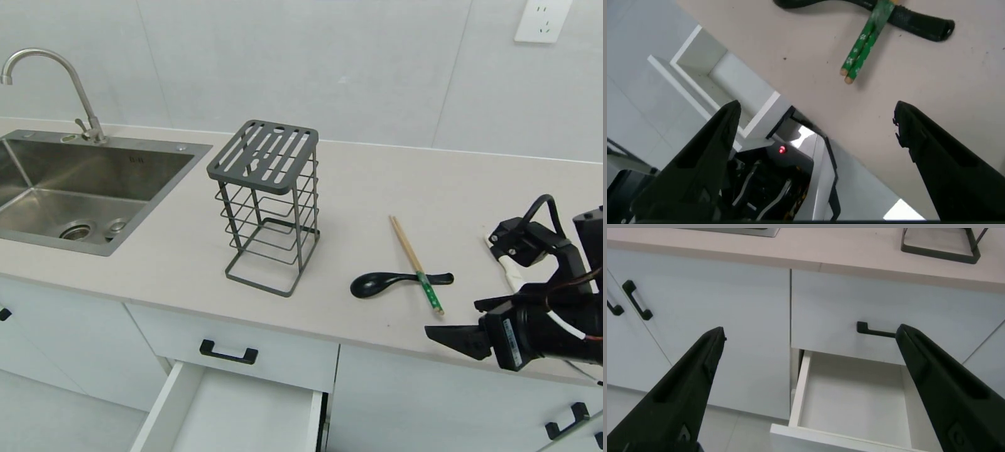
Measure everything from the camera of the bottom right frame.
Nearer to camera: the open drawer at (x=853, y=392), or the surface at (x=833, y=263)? Going with the surface at (x=833, y=263).
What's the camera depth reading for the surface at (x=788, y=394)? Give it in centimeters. About 64.4cm.
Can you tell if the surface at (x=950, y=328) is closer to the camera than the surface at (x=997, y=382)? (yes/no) Yes
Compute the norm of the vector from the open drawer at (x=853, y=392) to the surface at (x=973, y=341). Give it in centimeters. Estimated: 30.2cm.
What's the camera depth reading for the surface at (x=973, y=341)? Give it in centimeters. Estimated at 41.9cm.
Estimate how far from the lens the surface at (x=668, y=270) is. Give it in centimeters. About 40.2cm.
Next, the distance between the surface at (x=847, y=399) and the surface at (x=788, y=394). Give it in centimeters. Close to 16.4cm.
